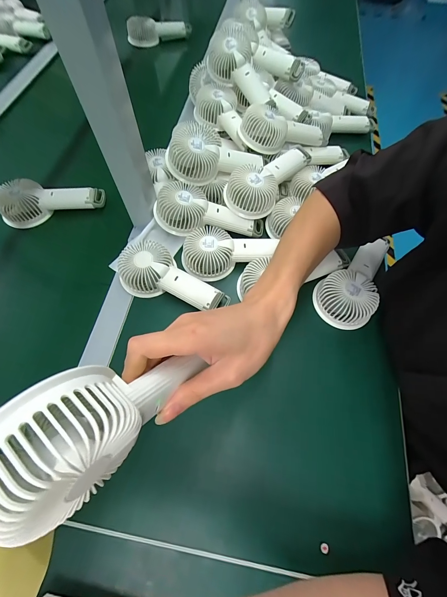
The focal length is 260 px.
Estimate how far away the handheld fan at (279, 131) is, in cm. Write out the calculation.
Opposite edges: (243, 113), (320, 146)
Real size ≈ 15.6 cm
Apparent size = sqrt((320 - 243)^2 + (146 - 113)^2) = 84 px
Depth = focal length * real size / apparent size = 260 * 15.6 / 84 = 48.3 cm
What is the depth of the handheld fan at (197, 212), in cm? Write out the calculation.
Opposite edges: (155, 202), (262, 234)
Real size ≈ 18.9 cm
Apparent size = sqrt((262 - 155)^2 + (234 - 202)^2) = 112 px
Depth = focal length * real size / apparent size = 260 * 18.9 / 112 = 43.9 cm
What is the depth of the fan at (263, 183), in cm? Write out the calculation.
Opposite edges: (296, 147), (241, 217)
Real size ≈ 15.4 cm
Apparent size = sqrt((296 - 241)^2 + (217 - 147)^2) = 89 px
Depth = focal length * real size / apparent size = 260 * 15.4 / 89 = 45.0 cm
